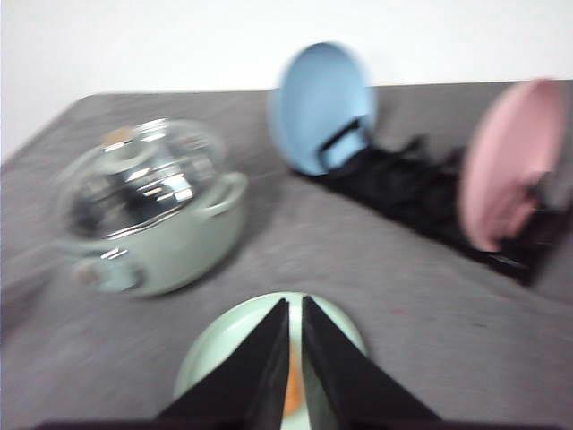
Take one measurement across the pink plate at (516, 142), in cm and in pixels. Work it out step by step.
Real span ≈ 19.2 cm
Opposite edges: (471, 242), (546, 80)
Apparent span = sqrt((546 - 471)^2 + (242 - 80)^2) = 179 px
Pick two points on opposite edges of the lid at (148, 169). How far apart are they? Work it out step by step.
Real span ≈ 23.2 cm
Opposite edges: (55, 216), (215, 136)
Apparent span = sqrt((215 - 55)^2 + (216 - 136)^2) = 179 px
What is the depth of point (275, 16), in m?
0.83
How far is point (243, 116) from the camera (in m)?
0.87
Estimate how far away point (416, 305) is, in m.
0.49
